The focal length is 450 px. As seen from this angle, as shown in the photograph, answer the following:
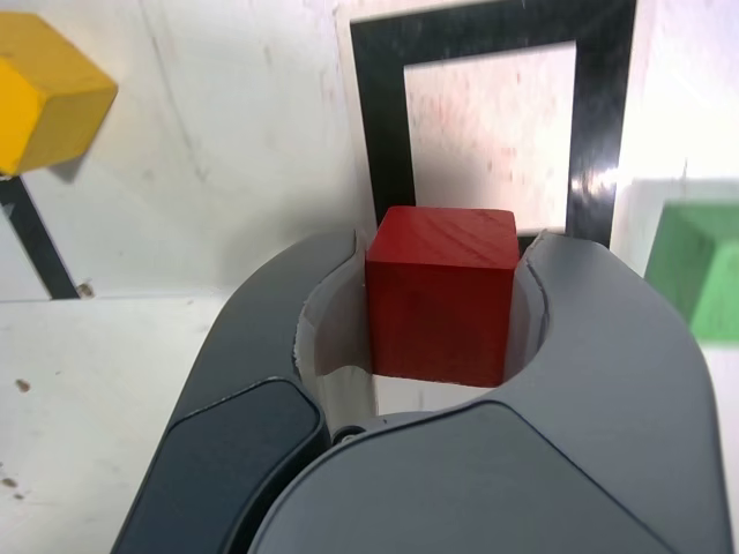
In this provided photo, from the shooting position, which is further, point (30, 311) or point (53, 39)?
point (30, 311)

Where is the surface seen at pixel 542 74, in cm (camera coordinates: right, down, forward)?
(6.4, -7.4, 16.3)

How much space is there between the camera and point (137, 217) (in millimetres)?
217

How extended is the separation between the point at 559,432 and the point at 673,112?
15.8 centimetres

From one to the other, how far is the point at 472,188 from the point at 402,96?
0.153ft

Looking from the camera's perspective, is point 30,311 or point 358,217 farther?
point 30,311

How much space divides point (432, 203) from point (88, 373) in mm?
233

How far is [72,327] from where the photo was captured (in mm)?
259

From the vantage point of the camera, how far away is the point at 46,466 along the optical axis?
12.97 inches

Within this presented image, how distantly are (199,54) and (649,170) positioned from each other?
18.2cm

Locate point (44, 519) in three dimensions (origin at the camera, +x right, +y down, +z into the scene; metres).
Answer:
(-0.263, 0.198, 0.366)

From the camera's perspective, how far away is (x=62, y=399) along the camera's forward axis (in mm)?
291

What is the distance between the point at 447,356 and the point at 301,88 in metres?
0.122

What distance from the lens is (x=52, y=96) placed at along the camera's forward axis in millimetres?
159

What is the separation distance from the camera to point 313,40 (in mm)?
169

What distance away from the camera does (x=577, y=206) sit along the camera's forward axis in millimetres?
183

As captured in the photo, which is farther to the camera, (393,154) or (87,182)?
(87,182)

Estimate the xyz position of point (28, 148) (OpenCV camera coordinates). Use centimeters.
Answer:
(-12.7, -4.8, 16.7)

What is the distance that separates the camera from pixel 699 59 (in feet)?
0.505

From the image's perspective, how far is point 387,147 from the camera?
0.184 m

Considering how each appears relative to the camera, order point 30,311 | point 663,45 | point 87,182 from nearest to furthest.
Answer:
1. point 663,45
2. point 87,182
3. point 30,311

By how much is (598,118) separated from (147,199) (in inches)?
7.74

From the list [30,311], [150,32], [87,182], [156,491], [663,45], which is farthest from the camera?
[30,311]
